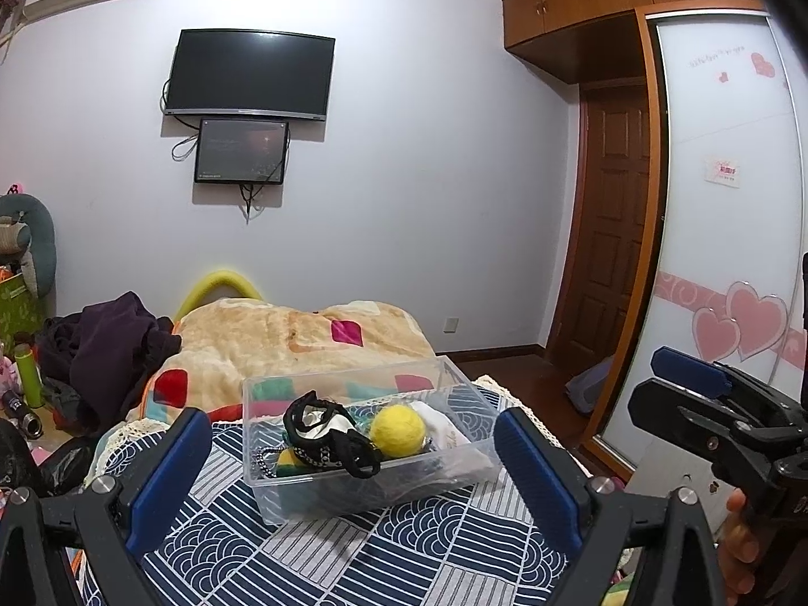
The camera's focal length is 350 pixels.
1. If this photo were rotated 90 degrees counterclockwise, would the yellow felt ball be below or above the TV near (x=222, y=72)?
Above
2. Two boxes are each made to snugly fit one item, the TV or the yellow felt ball. Which box is made for the yellow felt ball, the bigger box or the smaller box?
The smaller box
3. Would the gripper need to open wider for the yellow felt ball than for the TV?
No
4. If someone at the camera is told to take the rightmost of the two, which do they pick, the TV or the yellow felt ball?
The yellow felt ball
5. Suppose the yellow felt ball were placed in the TV's spot. Would it appear larger in the camera image than it does now?
No
